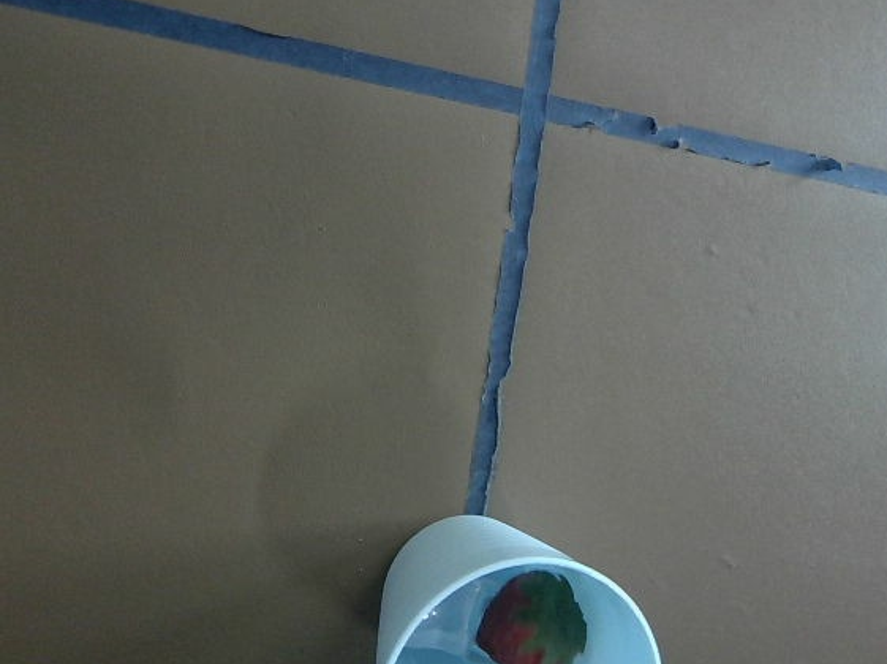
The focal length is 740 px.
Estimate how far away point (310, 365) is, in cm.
25.3
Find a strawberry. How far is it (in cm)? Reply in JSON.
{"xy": [532, 630], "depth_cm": 25.0}
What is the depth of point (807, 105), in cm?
29.7
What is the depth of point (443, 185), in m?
0.262
